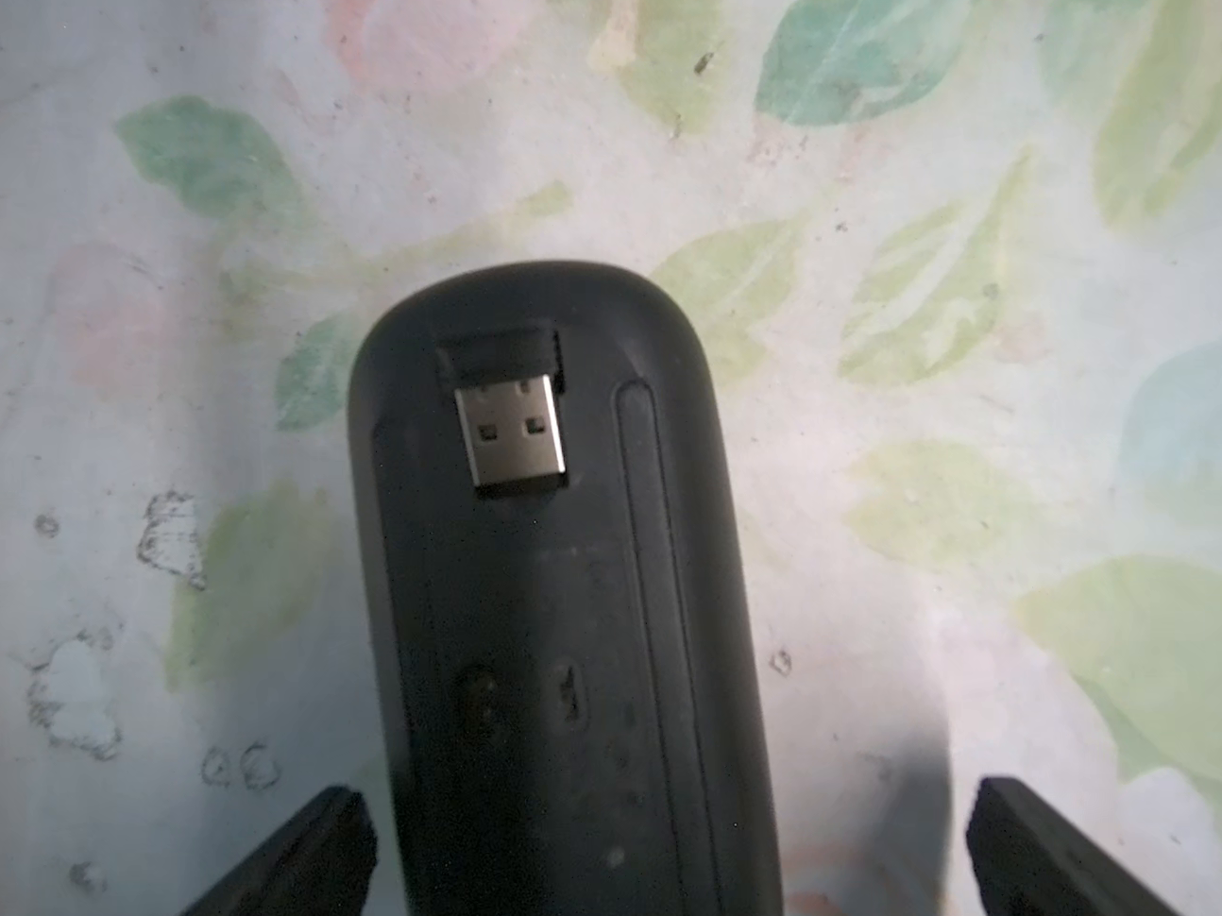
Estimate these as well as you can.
What vertical direction in the picture is the black mouse from the wireless mouse receiver, up or down?
down
Fingers open to 2.7 cm. Is the wireless mouse receiver narrow enough for them?
yes
